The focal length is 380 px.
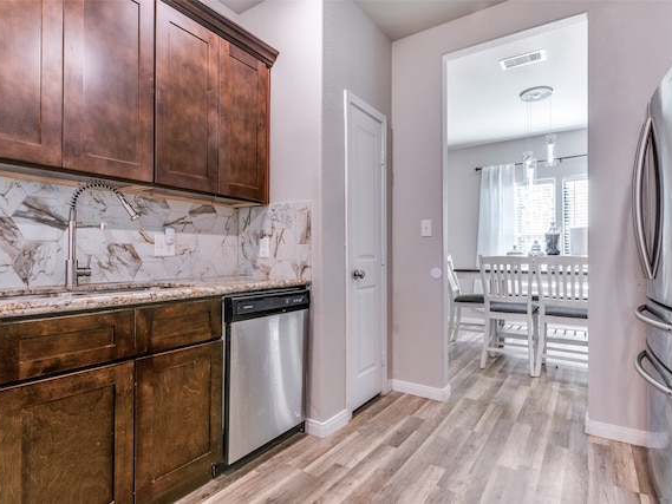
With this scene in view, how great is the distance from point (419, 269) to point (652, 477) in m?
1.67

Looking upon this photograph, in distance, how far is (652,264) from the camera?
181 centimetres

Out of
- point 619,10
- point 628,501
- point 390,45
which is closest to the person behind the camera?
point 628,501

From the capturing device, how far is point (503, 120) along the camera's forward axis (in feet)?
16.3

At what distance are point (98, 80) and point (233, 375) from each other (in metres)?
1.45

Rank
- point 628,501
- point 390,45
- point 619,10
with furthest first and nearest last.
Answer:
point 390,45
point 619,10
point 628,501

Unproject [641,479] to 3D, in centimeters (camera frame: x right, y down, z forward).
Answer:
(145, 108, 186)

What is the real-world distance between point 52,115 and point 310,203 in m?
1.29

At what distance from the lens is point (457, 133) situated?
549 cm

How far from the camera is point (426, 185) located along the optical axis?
292cm

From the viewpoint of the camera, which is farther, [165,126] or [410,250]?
[410,250]

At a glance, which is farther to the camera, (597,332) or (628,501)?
(597,332)

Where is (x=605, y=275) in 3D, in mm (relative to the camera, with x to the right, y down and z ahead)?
(1575, 139, 2279)

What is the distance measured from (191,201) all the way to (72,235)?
74 centimetres

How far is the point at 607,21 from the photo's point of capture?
2.27m

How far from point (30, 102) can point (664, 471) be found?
2927mm

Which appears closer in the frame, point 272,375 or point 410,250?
point 272,375

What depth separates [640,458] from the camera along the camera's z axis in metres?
2.05

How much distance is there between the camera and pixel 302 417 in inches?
88.7

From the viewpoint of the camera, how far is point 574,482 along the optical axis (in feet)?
6.01

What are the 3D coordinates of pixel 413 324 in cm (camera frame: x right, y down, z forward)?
(60, 56, 297)

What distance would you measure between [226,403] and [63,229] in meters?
1.14

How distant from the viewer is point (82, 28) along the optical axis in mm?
1562
